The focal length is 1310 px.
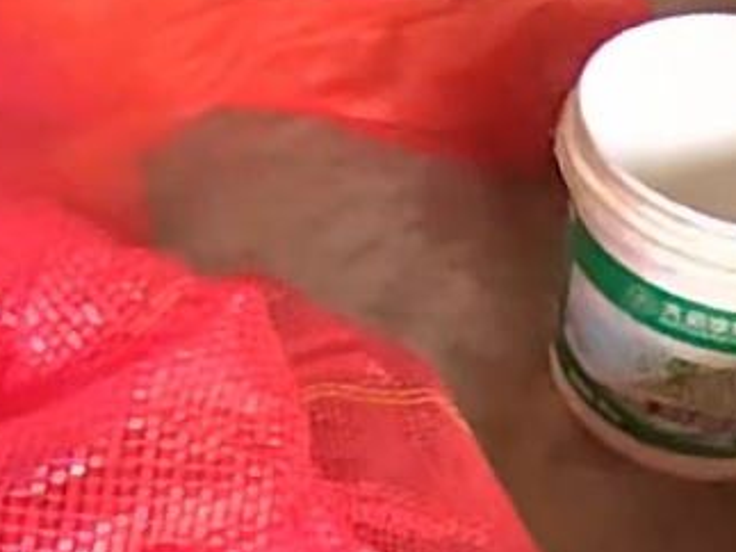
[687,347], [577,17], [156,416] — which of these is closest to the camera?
[156,416]

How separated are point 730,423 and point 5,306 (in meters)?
0.636

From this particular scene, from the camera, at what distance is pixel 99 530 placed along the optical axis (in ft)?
1.242

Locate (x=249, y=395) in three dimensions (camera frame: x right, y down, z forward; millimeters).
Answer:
(-38, 38, 424)

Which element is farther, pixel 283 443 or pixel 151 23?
pixel 151 23

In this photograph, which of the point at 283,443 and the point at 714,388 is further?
the point at 714,388

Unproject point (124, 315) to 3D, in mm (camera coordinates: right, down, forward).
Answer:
(-80, 13, 438)

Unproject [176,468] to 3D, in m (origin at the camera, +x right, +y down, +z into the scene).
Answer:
(-0.057, 0.057, 0.398)

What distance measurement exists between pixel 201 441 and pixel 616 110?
0.642m

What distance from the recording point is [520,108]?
4.031 feet

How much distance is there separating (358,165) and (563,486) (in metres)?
0.413

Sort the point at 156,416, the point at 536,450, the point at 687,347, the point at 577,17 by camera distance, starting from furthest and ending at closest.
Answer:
the point at 577,17 → the point at 536,450 → the point at 687,347 → the point at 156,416

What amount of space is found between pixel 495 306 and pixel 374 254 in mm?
128

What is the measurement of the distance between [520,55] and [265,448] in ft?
2.779

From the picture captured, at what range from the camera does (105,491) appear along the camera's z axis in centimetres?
38.5

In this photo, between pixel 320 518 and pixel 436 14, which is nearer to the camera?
pixel 320 518

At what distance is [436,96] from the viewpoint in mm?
1274

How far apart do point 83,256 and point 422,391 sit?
0.701 feet

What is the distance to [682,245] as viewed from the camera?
828mm

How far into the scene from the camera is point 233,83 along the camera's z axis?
127.1 cm

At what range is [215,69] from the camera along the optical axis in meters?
1.263

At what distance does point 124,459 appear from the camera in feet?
1.283

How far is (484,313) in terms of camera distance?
1.105 m
